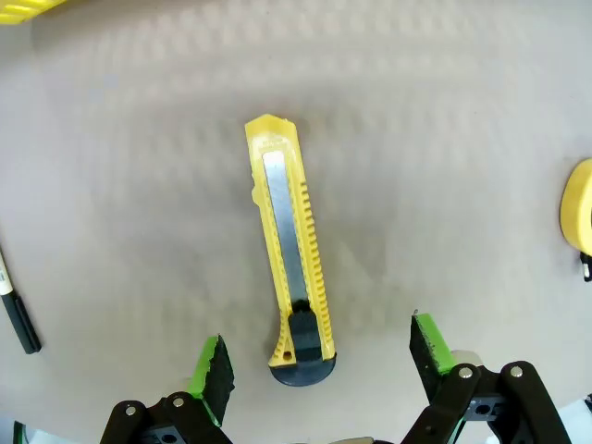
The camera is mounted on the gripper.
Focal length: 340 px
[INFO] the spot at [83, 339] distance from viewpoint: 7.3in
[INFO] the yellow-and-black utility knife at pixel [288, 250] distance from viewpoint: 6.1in
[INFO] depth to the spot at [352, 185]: 6.1in
